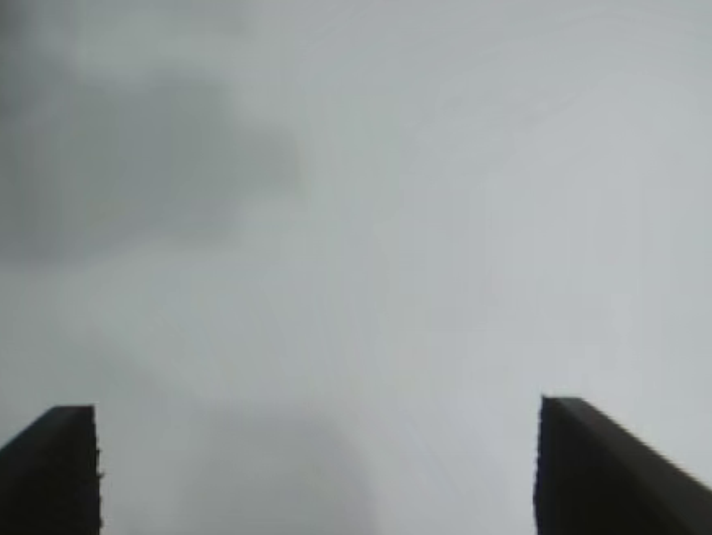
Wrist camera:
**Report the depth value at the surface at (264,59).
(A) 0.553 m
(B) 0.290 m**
B

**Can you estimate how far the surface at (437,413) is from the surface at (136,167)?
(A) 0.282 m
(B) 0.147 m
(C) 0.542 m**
B

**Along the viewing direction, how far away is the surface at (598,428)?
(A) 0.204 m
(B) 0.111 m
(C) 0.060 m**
B

